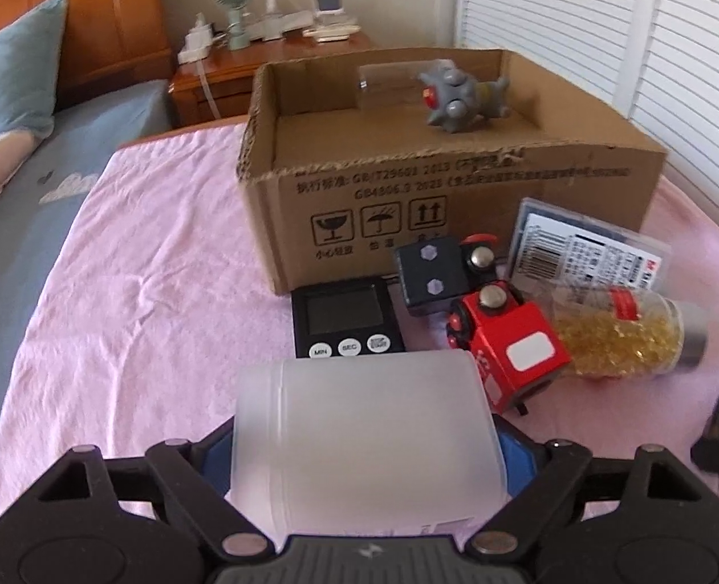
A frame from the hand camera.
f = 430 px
point 224,255 depth (from camera) (millimeters)	267
estimated 3D distance, point 244,273 to point 686,307 (millimeters)	250
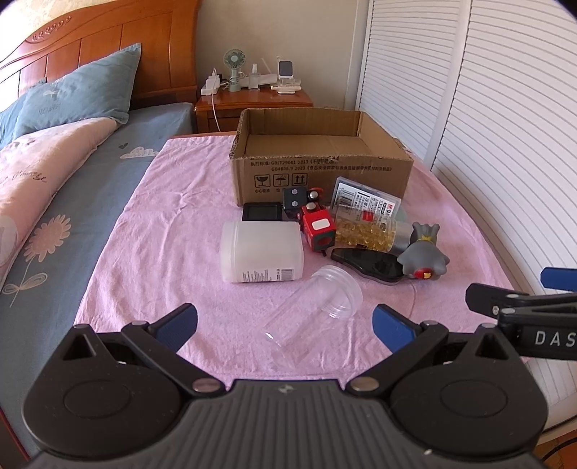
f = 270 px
point 201,235 depth (from camera) (millimeters)	334
estimated 3D distance, point 272,303 to point 441,163 (millimeters)	703
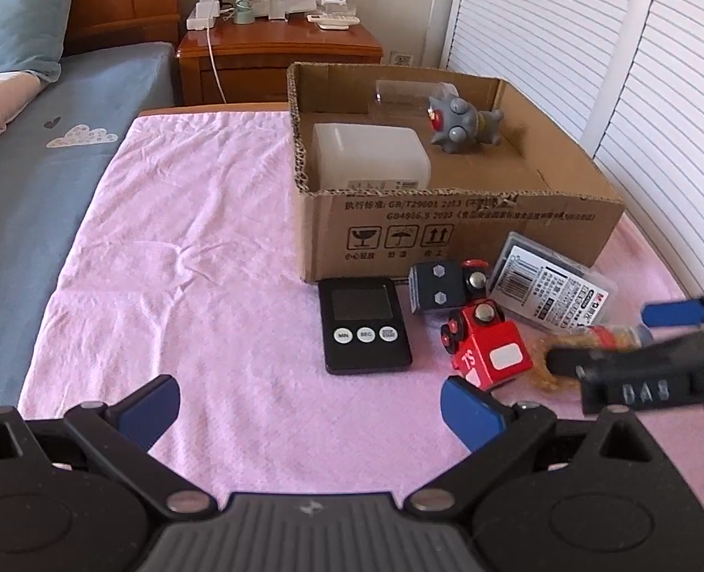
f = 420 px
point 306,286 depth (from camera) (millimeters)	283
estimated 3D distance, point 107,299 to point 376,293 (millimeters)	186
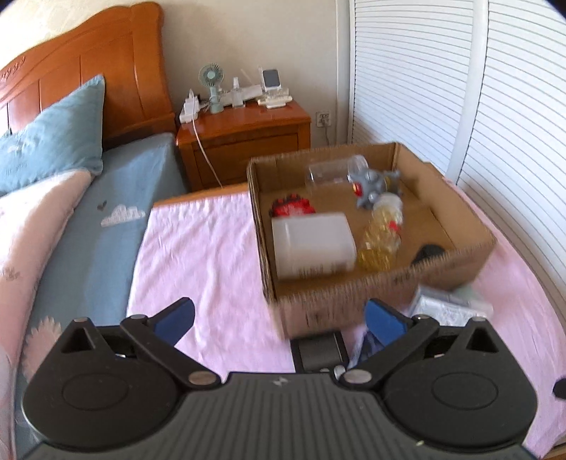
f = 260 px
point 292,122 depth (from camera) (millimeters)	862
estimated 3D distance, point 375,92 to point 367,129 (millimeters)	201
